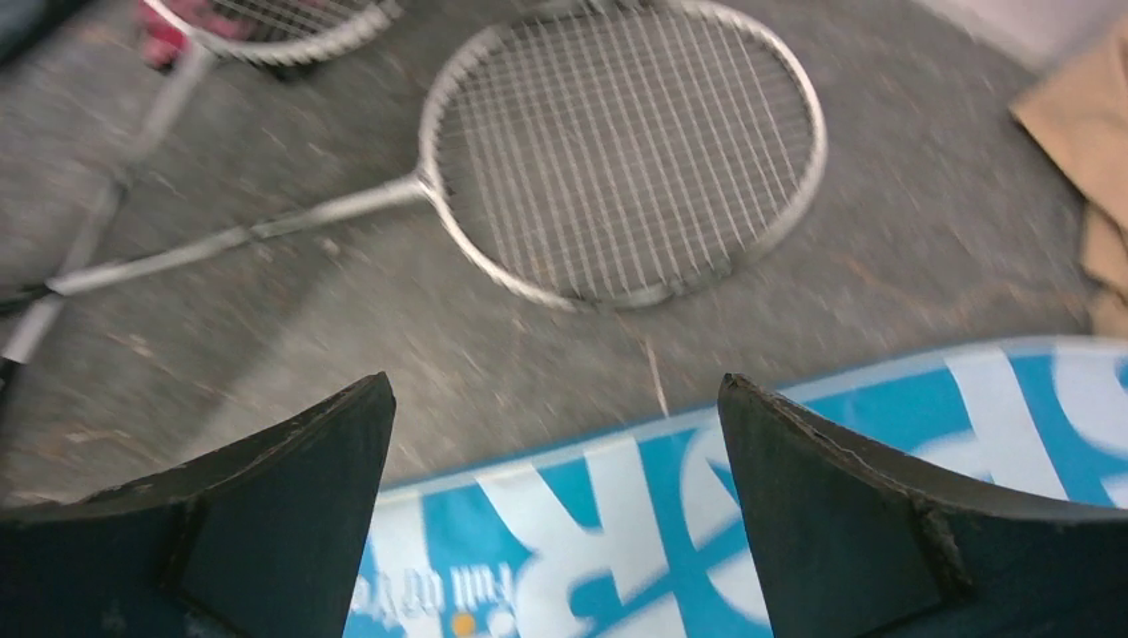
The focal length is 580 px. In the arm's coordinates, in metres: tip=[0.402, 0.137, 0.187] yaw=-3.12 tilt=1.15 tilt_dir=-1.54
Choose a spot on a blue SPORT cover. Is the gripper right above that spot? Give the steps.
Blue SPORT cover: at (639, 545)
Going straight down, the gripper lands at: (568, 434)
Gap right in the picture ~ 0.035 m
Gap up in the picture ~ -0.057 m
Picture right, in the arm's axes = (cos(yaw), sin(yaw)) = (cos(-3.12), sin(-3.12)) = (-1.000, -0.022)
Picture up, in the arm's axes = (-sin(yaw), cos(yaw)) = (0.022, -1.000)
Move = gap right * picture right + gap up * picture up = 0.035 * (-1.000, -0.022) + (-0.057) * (0.022, -1.000) = (-0.036, 0.056) m
Goal = tip + move = (0.402, 0.137) + (-0.036, 0.056) = (0.366, 0.193) m
Length of the move = sqrt((-0.036)**2 + 0.056**2) = 0.067 m
Lined up (within 0.02 m)? 0.067 >= 0.02, so no
